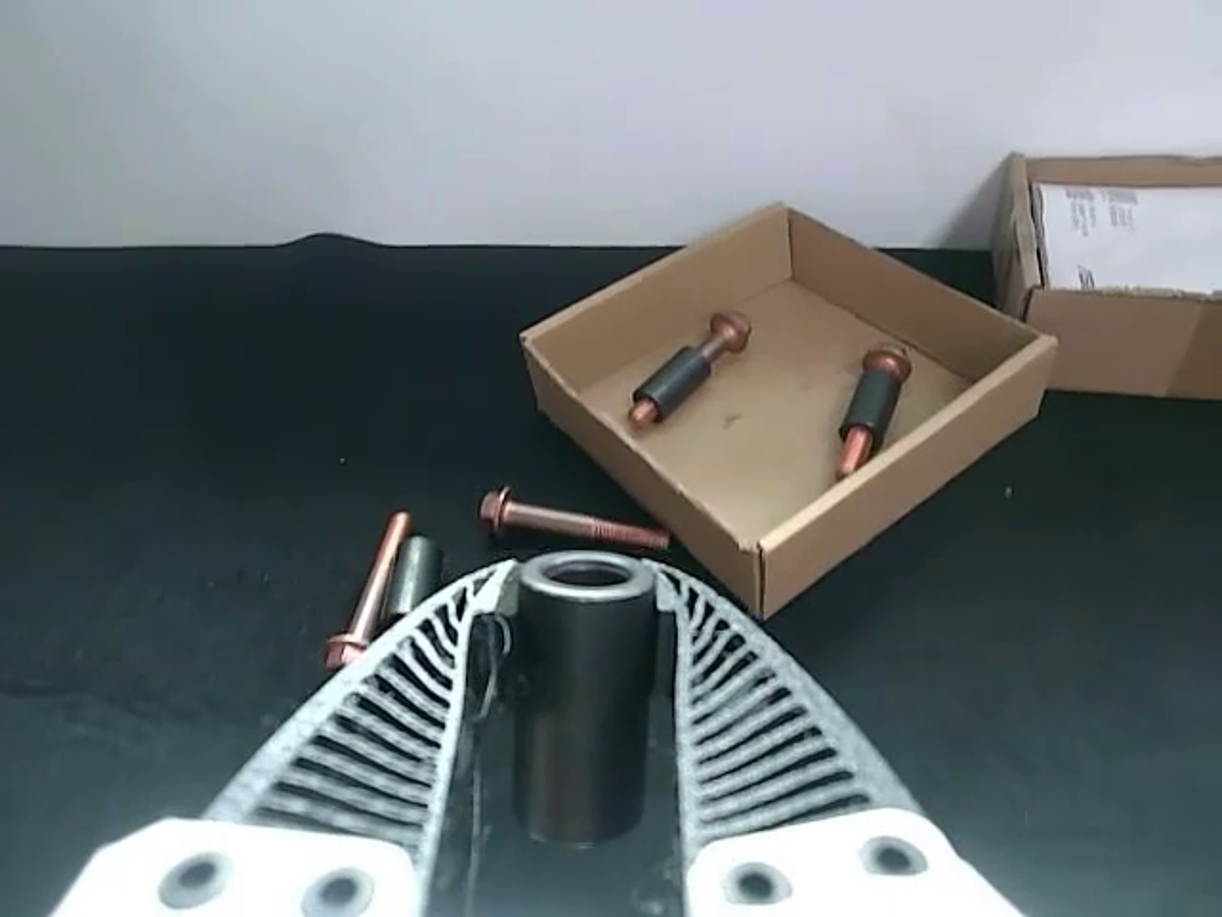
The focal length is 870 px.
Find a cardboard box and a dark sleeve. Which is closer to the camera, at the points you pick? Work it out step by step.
Cardboard box: at (915, 472), depth ≈ 30.9 cm
Dark sleeve: at (583, 707), depth ≈ 11.8 cm
Comparison: 11.8 < 30.9
Closer: dark sleeve
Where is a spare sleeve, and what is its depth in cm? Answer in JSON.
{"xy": [411, 575], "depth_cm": 31.4}
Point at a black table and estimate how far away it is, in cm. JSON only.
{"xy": [172, 423], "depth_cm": 42.7}
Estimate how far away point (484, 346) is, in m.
0.44
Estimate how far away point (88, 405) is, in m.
0.45
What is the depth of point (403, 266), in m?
0.50
